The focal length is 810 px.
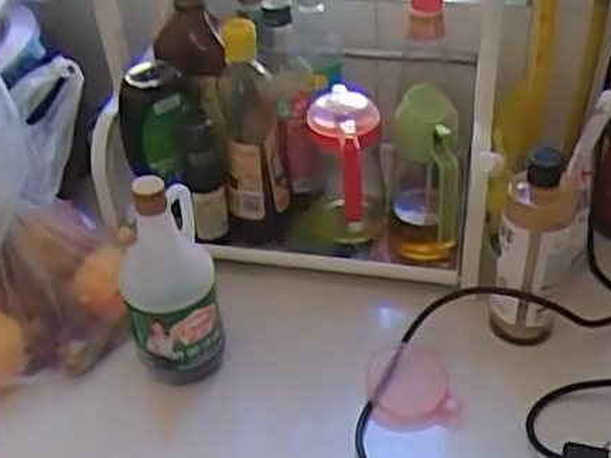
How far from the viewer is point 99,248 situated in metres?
0.827

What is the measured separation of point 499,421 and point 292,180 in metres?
0.371

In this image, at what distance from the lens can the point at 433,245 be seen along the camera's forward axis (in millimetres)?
884

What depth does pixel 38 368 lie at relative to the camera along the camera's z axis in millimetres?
806

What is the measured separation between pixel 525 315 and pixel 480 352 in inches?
2.81

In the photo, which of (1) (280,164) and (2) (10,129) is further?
(1) (280,164)

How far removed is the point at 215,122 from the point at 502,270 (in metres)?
0.341

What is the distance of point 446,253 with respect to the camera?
0.888 metres

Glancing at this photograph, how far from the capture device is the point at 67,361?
2.648 ft

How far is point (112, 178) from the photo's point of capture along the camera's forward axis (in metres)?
0.892

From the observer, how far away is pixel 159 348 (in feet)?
2.509

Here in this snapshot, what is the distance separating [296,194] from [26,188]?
12.30 inches

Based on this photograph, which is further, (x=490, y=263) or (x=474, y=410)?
(x=490, y=263)

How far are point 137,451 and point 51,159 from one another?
0.297m

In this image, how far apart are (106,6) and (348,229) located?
365 mm

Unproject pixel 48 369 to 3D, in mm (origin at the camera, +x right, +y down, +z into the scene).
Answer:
(-256, 141, 803)

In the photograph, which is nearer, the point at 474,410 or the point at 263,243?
the point at 474,410

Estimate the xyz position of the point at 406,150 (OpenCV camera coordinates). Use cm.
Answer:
(10.2, -7.9, 82.6)

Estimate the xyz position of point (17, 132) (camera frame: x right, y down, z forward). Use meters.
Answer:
(-0.278, -0.094, 0.776)

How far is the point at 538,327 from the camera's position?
78.9cm

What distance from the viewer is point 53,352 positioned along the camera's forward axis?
2.671 feet
